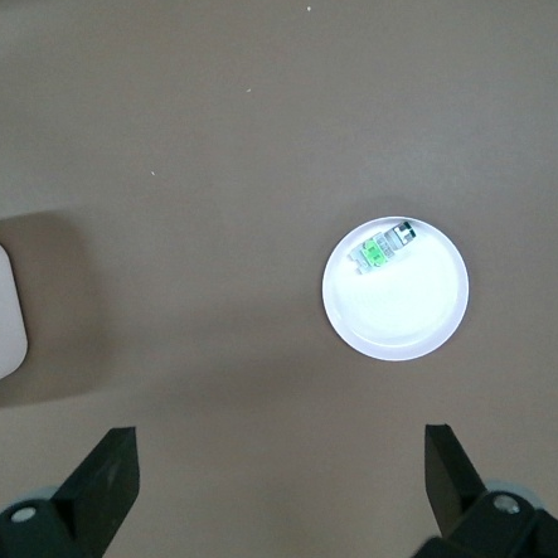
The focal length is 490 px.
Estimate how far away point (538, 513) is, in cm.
10.3
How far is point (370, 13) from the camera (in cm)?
61.6
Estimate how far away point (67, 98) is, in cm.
64.9
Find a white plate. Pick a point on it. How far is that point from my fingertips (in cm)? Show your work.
Where the fingertips would meet: pixel (281, 435), depth ~ 16.4 cm
White plate: pixel (396, 313), depth ~ 63.5 cm
Ahead = object depth - fingertip depth = 63.5 - 16.4 = 47.1 cm
Right of the fingertips ~ 11.8 cm
Down from the fingertips ~ 1.2 cm
Total distance = sqrt(ahead**2 + right**2 + down**2) = sqrt(47.1**2 + 11.8**2 + 1.2**2) = 48.6 cm
